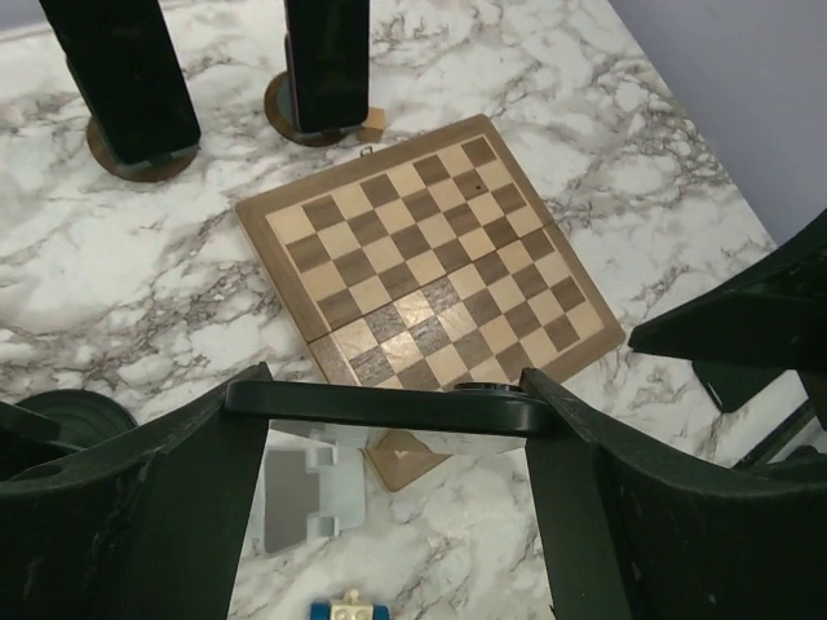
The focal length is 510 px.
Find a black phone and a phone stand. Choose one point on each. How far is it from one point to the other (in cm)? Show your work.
Black phone: at (122, 61), depth ≈ 36.7 cm
Phone stand: at (157, 173), depth ≈ 45.7 cm
Gap in the image plane ≈ 6.1 cm
Depth gap = 45.7 − 36.7 = 9.0 cm
Straight-line distance = √(gap in the image plane² + depth gap²) = √(6.1² + 9.0²) = 10.9 cm
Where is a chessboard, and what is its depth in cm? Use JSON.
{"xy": [423, 270], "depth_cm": 47.8}
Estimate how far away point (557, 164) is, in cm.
59.3
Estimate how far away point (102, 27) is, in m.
0.347
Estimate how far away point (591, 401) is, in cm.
51.7
